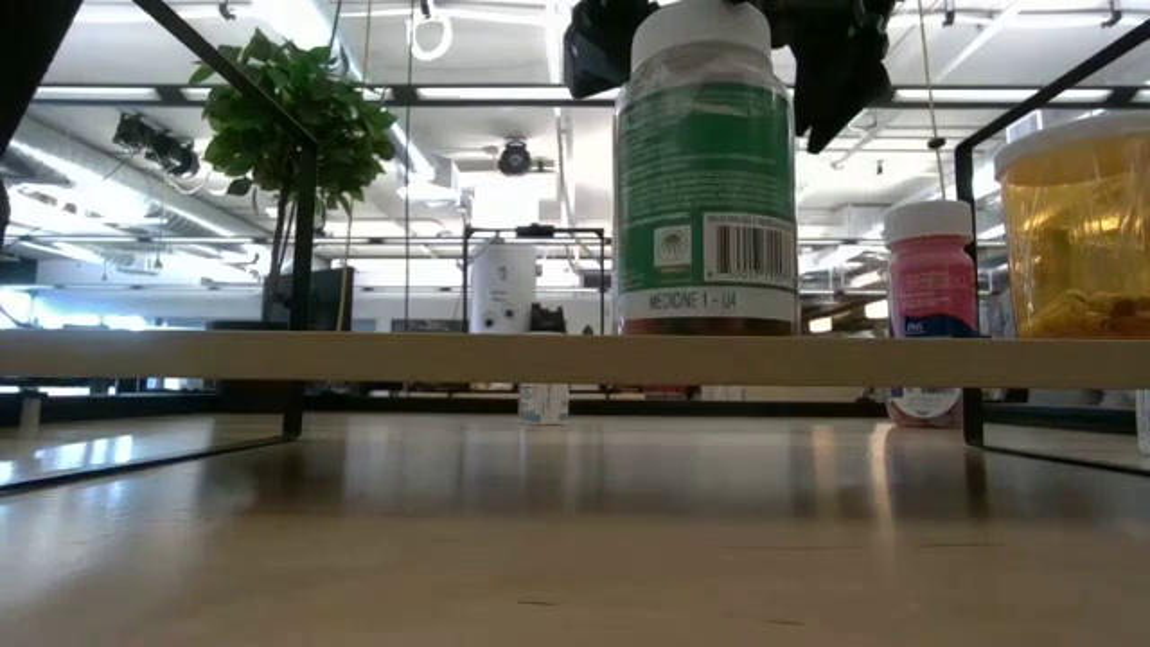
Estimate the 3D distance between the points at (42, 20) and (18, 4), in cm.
1.3
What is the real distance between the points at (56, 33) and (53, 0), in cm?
1.9
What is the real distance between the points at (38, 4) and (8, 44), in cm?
3.0
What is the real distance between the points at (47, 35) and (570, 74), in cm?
33.6
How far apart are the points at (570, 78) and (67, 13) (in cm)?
32.8
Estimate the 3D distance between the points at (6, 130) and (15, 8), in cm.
7.6
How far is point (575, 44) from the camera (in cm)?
29.1
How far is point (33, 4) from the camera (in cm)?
35.4
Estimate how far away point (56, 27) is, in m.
0.37
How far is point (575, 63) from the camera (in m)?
0.30
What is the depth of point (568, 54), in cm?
30.2
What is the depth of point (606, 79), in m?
0.32
